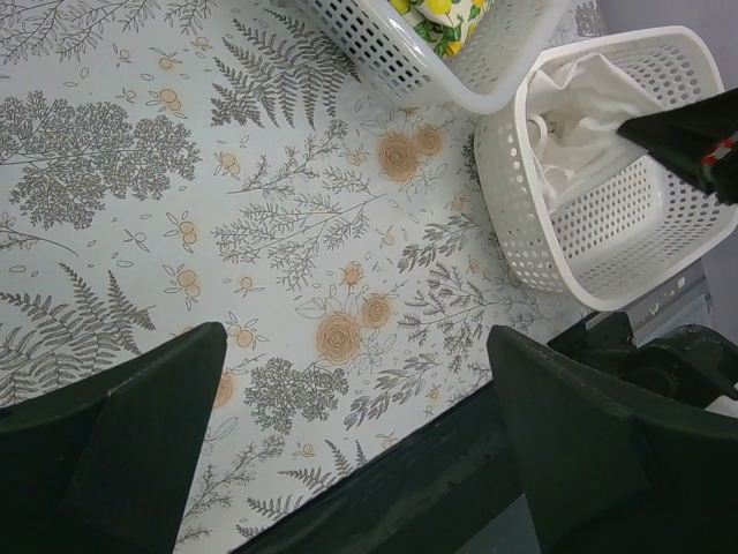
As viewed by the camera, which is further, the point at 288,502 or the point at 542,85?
the point at 542,85

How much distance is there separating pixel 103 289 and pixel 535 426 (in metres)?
0.287

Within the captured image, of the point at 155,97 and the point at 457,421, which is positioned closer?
the point at 155,97

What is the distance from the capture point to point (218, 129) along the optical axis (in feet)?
1.115

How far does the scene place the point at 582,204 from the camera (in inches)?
20.60

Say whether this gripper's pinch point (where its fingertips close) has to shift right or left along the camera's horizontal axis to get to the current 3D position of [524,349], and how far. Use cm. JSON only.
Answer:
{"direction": "right", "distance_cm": 4.5}

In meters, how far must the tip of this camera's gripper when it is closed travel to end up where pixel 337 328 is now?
0.228

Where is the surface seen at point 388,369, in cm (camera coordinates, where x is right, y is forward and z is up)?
(2.5, 39.6, -7.7)

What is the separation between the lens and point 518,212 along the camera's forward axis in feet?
1.313

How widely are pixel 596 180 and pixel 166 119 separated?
0.376 meters

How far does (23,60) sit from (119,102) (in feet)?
0.186

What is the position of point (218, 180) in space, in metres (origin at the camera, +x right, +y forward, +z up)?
(-0.106, 0.338, 0.075)

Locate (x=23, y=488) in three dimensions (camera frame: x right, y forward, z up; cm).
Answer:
(-4.7, 6.3, -2.9)

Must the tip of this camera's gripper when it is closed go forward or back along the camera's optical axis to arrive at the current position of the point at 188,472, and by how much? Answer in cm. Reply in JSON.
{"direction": "back", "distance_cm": 2.9}

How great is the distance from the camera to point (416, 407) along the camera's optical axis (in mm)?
408

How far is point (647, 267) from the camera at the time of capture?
0.471 metres

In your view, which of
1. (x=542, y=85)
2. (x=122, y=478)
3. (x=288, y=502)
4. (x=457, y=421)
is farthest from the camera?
(x=457, y=421)

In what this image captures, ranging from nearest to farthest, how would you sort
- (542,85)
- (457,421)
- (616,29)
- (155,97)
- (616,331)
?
(155,97) < (542,85) < (457,421) < (616,331) < (616,29)

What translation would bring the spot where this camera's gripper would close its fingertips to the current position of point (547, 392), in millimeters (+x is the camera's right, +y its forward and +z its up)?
(45, -45, -8)

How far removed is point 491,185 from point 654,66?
30.1 centimetres

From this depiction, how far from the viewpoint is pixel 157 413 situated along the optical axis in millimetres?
102

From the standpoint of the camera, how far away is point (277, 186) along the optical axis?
359mm

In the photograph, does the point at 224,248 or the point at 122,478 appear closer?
the point at 122,478

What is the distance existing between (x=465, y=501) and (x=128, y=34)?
1.569 feet

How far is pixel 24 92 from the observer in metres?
0.285

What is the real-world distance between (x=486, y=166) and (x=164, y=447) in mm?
390

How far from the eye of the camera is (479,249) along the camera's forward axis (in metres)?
0.452
